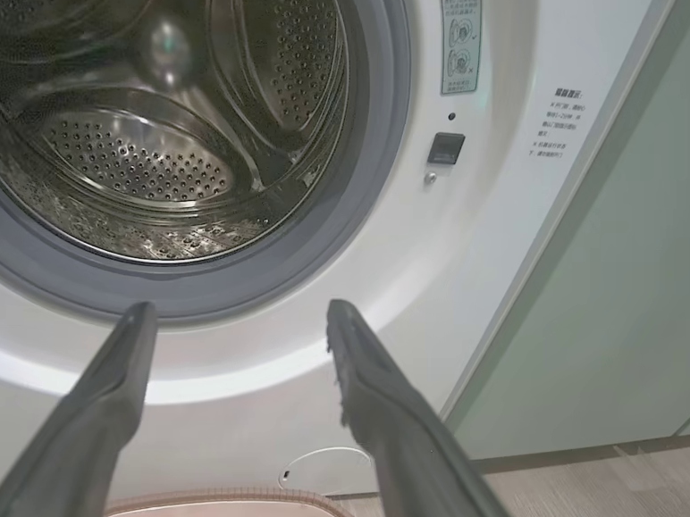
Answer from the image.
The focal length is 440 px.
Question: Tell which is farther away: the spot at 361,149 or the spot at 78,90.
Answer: The spot at 78,90.

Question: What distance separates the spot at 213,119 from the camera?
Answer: Around 62.9 centimeters.

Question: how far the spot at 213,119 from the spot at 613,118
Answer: Around 48.4 centimeters.

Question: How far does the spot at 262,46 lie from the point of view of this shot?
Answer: Around 58.4 centimeters.

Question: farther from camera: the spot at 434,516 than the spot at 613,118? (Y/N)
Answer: N.

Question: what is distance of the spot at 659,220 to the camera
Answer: Around 43.3 centimeters.

